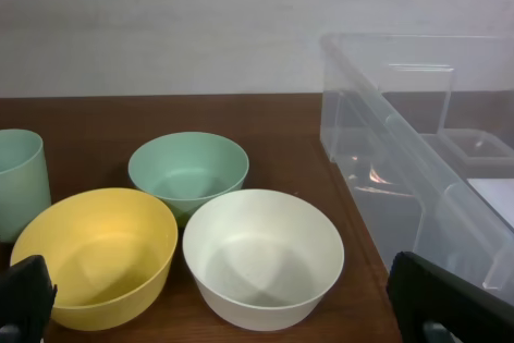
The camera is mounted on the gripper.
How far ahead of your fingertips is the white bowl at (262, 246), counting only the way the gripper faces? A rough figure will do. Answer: 7 in.
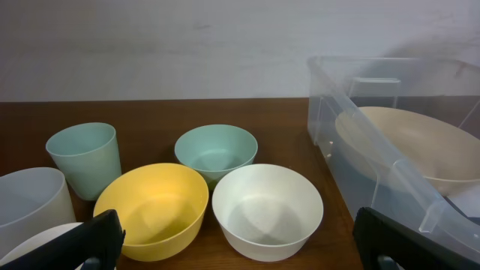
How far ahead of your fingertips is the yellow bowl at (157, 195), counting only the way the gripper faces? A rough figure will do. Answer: 7 in.
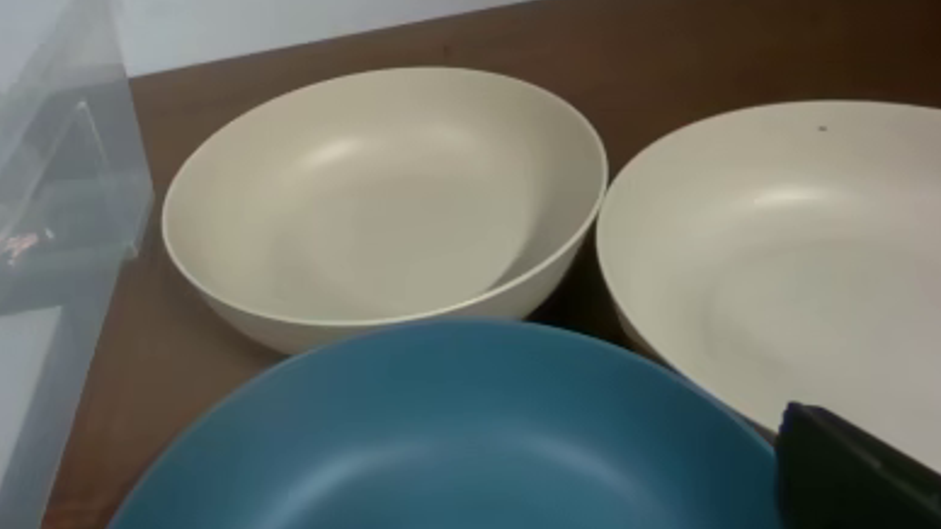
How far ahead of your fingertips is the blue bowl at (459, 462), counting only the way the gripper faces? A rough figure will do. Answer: 5 in.
